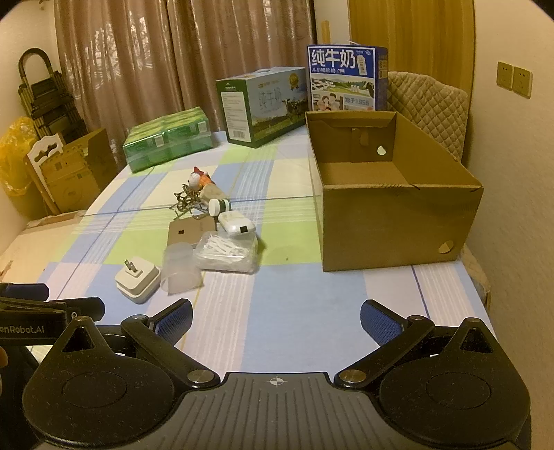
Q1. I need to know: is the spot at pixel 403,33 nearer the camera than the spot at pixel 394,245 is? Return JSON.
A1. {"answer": false}

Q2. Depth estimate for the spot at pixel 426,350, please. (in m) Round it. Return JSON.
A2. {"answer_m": 0.08}

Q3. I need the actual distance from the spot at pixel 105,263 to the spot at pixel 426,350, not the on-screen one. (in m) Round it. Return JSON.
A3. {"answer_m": 0.49}

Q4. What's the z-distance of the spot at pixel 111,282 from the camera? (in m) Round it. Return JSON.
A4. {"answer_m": 0.37}

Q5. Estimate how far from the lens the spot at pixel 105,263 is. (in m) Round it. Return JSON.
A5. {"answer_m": 0.40}

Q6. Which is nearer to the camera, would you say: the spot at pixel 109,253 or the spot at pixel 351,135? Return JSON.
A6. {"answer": "spot at pixel 109,253"}

